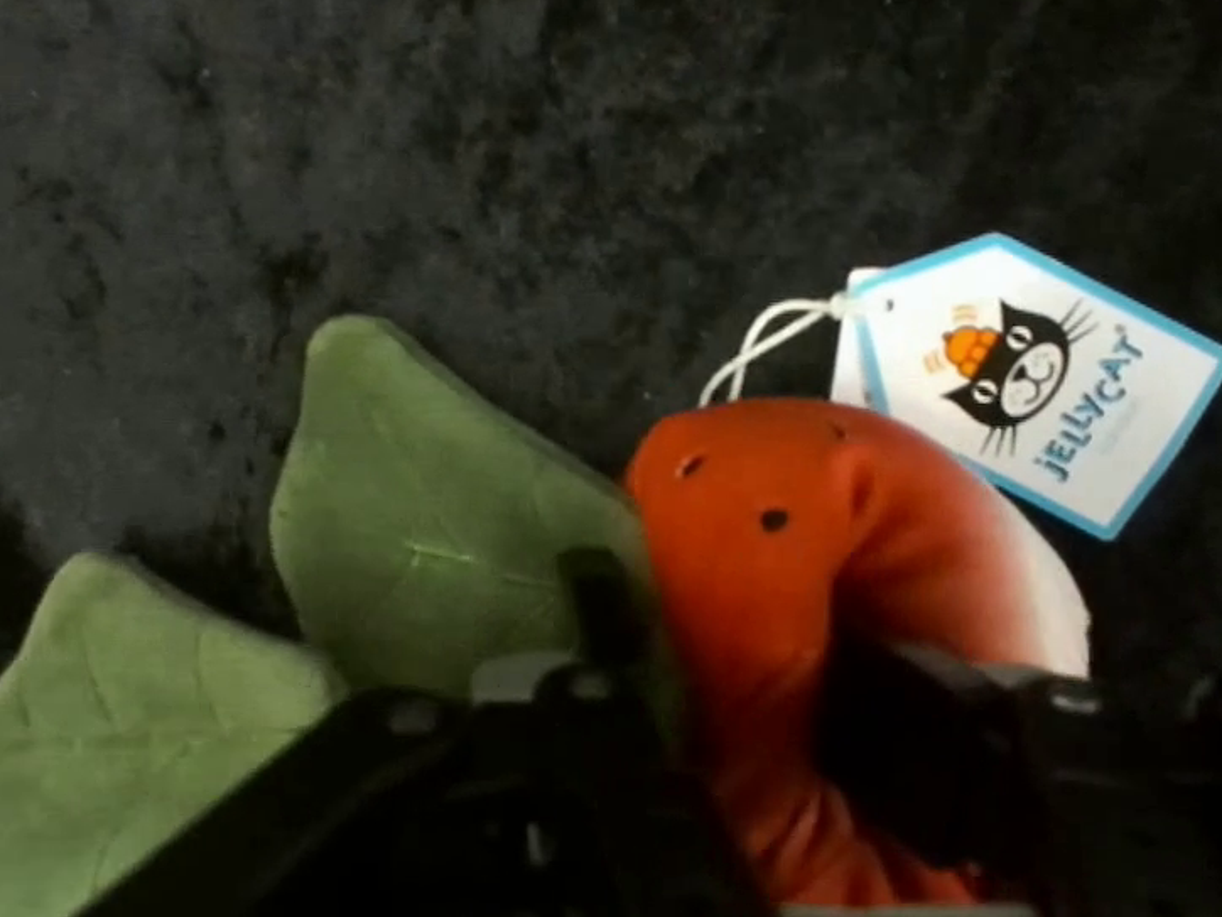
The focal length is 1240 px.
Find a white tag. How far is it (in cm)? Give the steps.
Position in the image: (1023, 362)
Edges: (858, 286), (1178, 450)
Apparent size = √((1178 - 858)² + (450 - 286)²) = 360 px
Physical size ≈ 5.3 cm
Distance from the camera = focal length × physical size / apparent size = 1240 × 5.3 / 360 = 18.3 cm
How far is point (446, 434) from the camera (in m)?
0.192
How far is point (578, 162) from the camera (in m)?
0.195
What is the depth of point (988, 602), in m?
0.147
